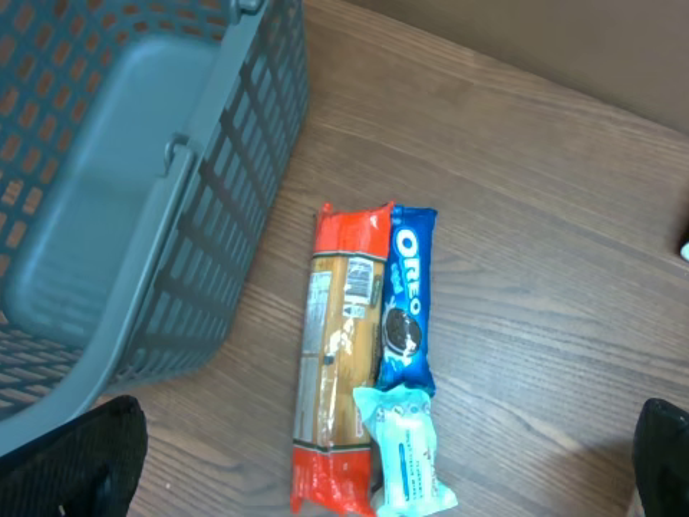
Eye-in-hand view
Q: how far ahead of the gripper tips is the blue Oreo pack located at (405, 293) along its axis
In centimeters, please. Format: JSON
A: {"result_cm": 32.9}
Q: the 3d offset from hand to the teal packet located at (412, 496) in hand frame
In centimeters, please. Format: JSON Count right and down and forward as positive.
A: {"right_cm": 2.6, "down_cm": 29.6, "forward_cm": 20.6}
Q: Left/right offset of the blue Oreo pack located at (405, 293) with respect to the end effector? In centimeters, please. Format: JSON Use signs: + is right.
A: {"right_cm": 2.2}
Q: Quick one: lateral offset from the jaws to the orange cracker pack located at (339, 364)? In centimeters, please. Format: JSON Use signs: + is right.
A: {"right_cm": -4.0}
